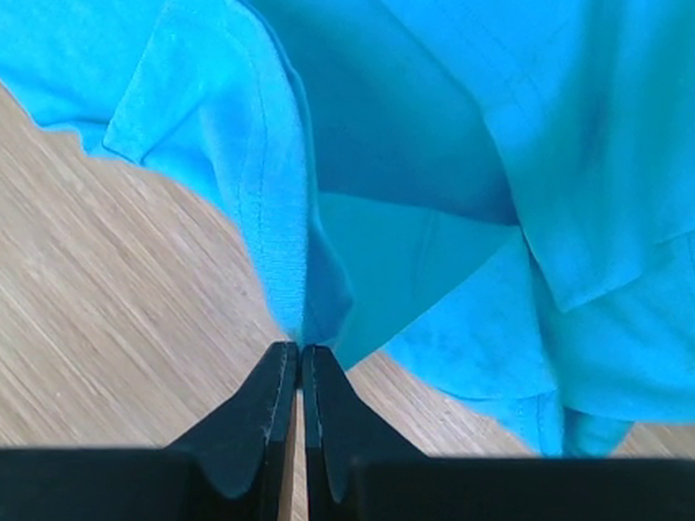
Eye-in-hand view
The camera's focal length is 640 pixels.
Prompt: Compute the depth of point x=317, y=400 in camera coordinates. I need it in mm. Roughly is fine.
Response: 105 millimetres

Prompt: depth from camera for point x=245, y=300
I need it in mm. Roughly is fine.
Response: 274 millimetres

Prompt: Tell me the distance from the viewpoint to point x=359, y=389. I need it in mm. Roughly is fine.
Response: 268 millimetres

